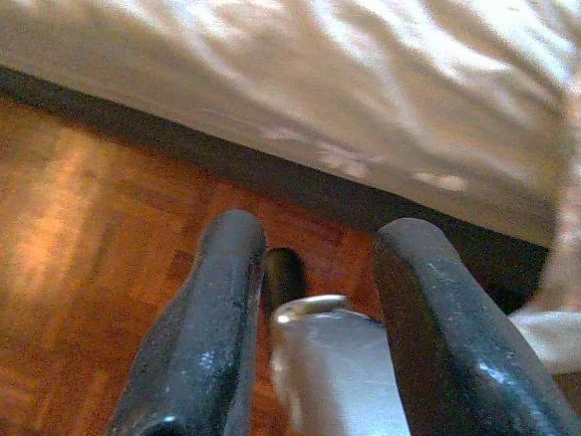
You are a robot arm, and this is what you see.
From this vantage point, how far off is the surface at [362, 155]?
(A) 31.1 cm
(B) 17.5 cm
A
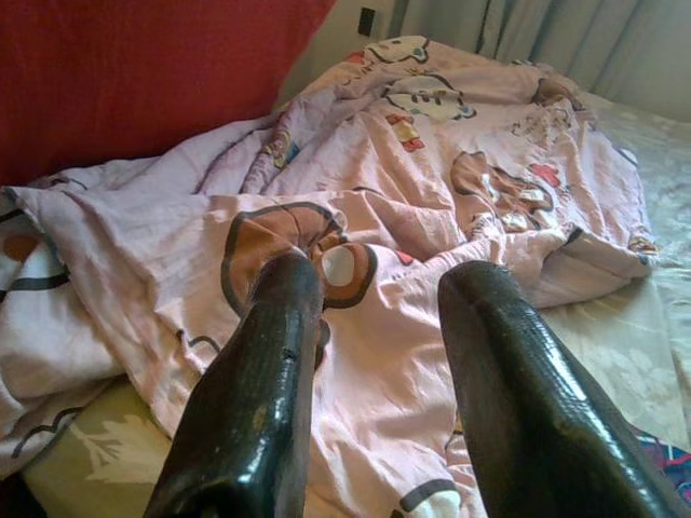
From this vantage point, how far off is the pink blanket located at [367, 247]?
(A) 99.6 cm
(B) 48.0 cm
B
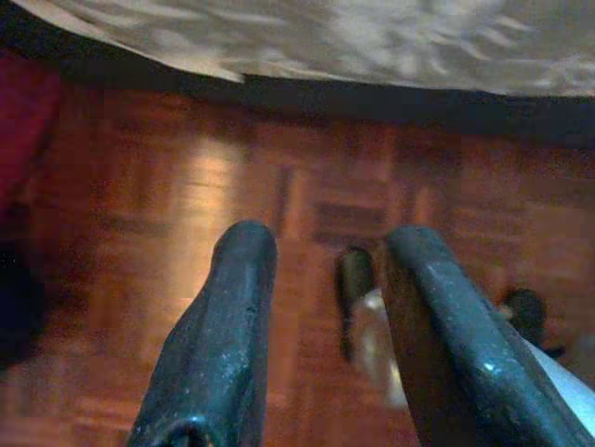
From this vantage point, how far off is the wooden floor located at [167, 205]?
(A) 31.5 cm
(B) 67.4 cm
B
